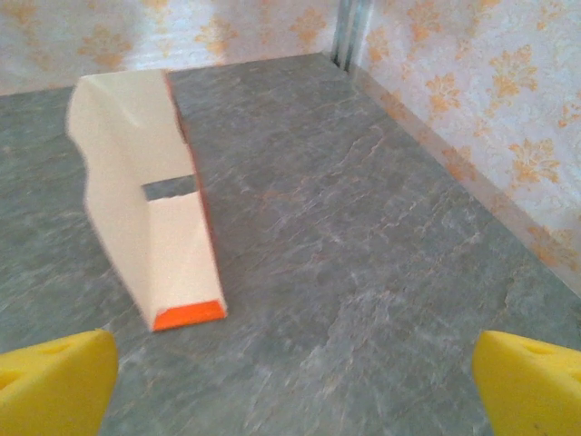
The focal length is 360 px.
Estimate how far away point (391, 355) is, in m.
0.256
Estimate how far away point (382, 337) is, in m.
0.265
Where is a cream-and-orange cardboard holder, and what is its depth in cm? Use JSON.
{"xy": [136, 137], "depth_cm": 26.8}
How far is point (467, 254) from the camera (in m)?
0.324
